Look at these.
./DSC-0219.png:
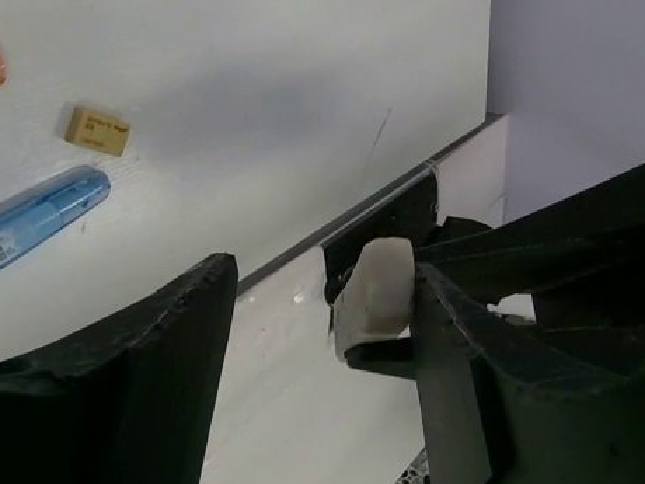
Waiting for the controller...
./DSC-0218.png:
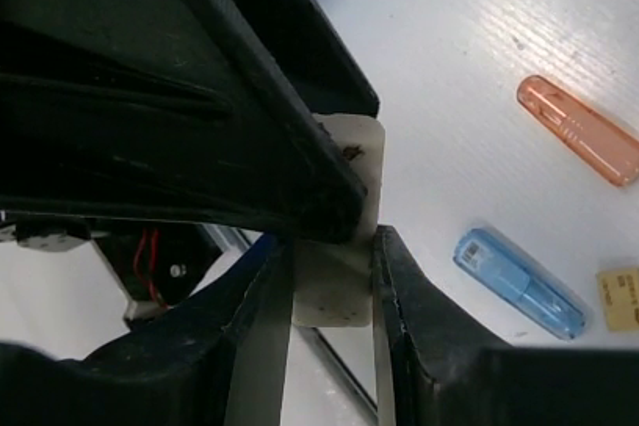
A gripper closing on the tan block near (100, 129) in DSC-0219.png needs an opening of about 2.3 cm.
